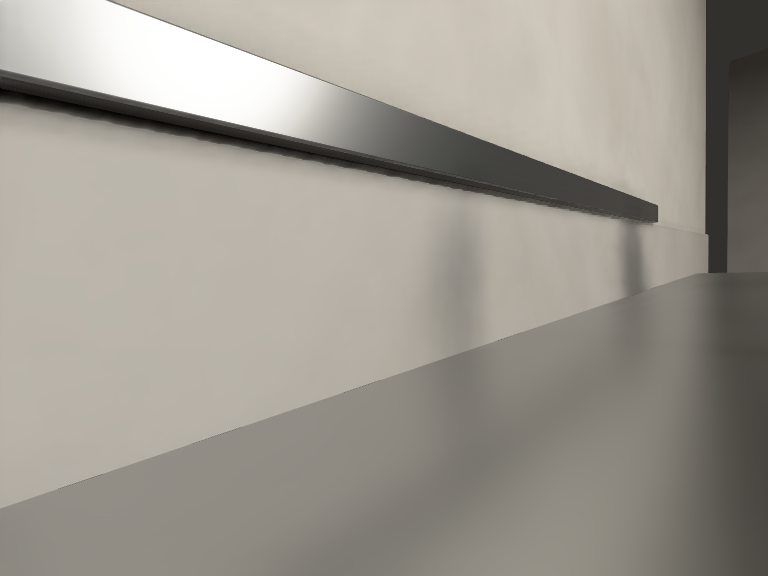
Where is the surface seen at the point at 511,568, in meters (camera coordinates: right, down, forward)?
(0.024, 0.052, 0.061)

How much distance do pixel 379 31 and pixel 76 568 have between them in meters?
0.311

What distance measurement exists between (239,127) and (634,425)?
207 millimetres

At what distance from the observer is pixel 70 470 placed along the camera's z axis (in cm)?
13.1

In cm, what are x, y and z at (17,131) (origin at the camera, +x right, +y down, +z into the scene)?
(-13.6, -5.8, 12.1)

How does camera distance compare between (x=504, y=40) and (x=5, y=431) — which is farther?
(x=504, y=40)

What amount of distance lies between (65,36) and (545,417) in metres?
0.226

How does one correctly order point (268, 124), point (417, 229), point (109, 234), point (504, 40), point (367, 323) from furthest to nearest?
1. point (504, 40)
2. point (417, 229)
3. point (367, 323)
4. point (268, 124)
5. point (109, 234)

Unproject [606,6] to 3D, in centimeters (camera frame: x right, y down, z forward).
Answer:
(38.9, -49.2, 57.2)

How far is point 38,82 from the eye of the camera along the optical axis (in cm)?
11.8

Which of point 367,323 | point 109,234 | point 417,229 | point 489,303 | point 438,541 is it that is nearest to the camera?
point 438,541

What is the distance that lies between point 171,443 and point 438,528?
0.459 feet

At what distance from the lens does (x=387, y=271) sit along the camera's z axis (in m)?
0.239

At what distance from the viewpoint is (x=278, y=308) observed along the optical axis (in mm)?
186

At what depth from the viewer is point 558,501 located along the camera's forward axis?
7.7 centimetres

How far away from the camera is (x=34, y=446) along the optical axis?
0.125 metres

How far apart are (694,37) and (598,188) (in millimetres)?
1323

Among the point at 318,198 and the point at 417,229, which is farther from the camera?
the point at 417,229

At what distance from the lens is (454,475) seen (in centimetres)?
8.9

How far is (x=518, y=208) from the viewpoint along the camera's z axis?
36.1 centimetres

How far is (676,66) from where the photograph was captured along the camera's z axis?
986 millimetres

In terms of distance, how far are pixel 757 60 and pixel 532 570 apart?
165.91 inches

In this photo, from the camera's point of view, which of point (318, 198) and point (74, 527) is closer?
point (74, 527)
